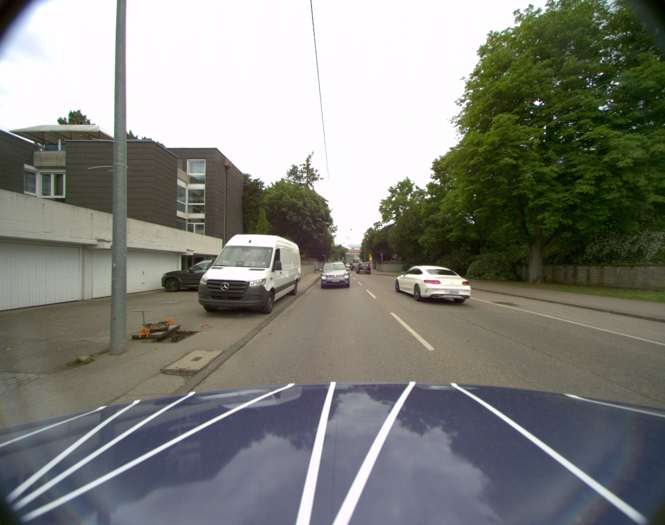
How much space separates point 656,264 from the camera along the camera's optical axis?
1187 cm

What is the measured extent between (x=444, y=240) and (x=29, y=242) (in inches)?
1080

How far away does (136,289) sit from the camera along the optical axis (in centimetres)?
1156

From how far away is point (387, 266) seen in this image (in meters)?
41.8

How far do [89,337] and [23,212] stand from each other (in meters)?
5.27

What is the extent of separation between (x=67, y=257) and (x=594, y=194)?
845 inches

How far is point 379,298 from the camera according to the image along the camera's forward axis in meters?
10.7

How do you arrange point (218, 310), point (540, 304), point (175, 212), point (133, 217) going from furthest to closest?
point (175, 212) → point (133, 217) → point (540, 304) → point (218, 310)

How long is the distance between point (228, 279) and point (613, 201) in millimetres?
16316

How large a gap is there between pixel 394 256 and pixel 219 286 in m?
48.8

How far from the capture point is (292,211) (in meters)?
33.0

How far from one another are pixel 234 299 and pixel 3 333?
5.08 m

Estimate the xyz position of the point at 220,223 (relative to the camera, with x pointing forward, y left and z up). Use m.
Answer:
(19.41, 9.27, 3.23)

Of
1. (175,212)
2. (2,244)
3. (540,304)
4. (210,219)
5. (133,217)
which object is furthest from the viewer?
(210,219)

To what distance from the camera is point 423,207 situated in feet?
98.5

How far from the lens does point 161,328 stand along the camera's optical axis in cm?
526

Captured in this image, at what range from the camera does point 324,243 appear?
4444 centimetres

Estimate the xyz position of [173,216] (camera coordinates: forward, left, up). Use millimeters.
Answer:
(16463, 11095, 3211)

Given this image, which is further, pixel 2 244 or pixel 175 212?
pixel 175 212

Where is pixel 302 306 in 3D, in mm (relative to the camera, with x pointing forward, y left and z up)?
(9293, 1191, -1744)

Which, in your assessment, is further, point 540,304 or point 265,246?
point 540,304

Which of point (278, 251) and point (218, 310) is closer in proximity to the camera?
point (218, 310)

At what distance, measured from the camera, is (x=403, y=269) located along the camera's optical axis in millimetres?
41394
